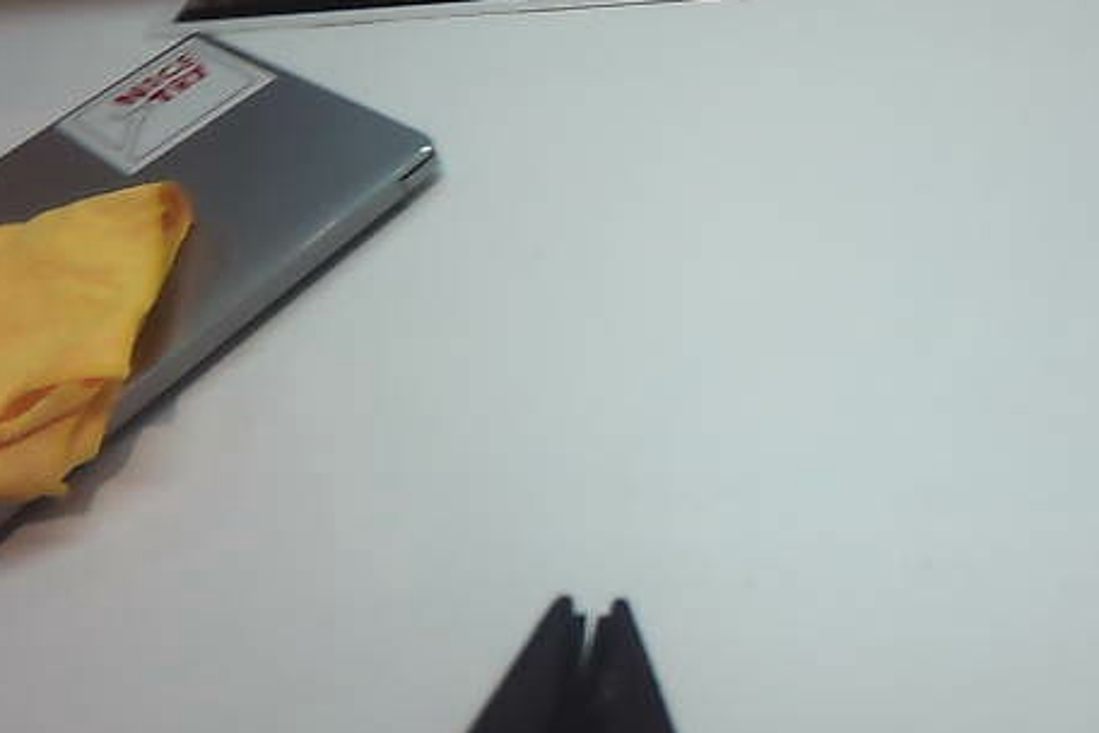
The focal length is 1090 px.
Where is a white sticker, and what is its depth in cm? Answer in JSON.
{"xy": [186, 88], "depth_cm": 61.4}
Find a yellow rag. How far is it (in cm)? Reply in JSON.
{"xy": [32, 307], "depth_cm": 46.8}
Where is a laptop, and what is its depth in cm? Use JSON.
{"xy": [288, 167], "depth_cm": 54.3}
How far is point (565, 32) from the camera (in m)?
0.622
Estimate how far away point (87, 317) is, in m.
0.453
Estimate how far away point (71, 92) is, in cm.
67.4
